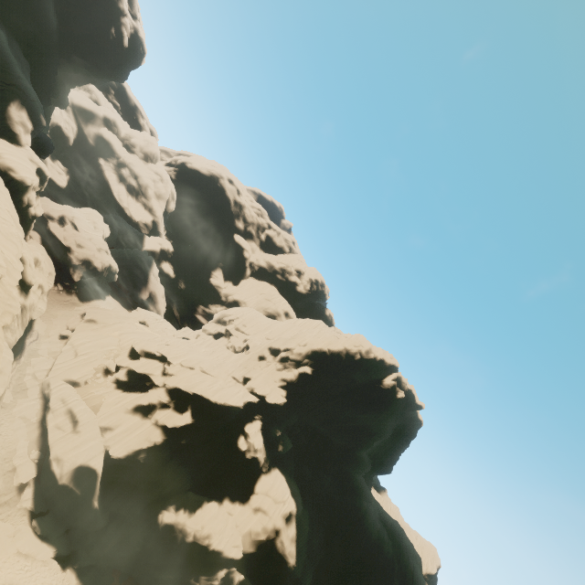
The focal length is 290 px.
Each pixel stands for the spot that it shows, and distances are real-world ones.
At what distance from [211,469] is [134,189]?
68.8m

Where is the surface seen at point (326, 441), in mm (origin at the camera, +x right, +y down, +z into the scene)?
(5673, 24733, 48406)

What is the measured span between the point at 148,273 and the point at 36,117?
146ft

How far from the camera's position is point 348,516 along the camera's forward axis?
4534cm

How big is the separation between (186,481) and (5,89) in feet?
164

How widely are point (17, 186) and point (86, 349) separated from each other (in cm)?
2057

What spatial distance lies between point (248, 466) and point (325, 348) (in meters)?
19.2

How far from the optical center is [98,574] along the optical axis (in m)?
28.3

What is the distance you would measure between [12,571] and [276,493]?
24.2 meters

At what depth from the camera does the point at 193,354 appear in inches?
1781

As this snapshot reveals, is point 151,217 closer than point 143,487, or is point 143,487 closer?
point 143,487

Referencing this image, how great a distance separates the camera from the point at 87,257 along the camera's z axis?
52156 millimetres

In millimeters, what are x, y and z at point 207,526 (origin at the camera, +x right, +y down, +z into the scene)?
(-8735, 24222, 30219)

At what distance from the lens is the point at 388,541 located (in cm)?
4775

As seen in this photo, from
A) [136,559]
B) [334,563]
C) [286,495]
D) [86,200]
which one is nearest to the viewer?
[136,559]

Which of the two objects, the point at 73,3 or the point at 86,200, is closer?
the point at 73,3

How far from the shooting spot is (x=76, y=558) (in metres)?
27.5

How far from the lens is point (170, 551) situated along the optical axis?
2994 cm

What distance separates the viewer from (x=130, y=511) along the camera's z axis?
99.6 feet

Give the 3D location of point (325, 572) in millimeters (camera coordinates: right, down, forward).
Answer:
(4655, 39091, 40812)

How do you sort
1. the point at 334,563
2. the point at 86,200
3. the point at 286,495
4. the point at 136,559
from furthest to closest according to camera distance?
the point at 86,200 > the point at 334,563 > the point at 286,495 > the point at 136,559

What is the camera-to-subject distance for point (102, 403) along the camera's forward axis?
35.0 metres

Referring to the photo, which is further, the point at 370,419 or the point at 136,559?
the point at 370,419
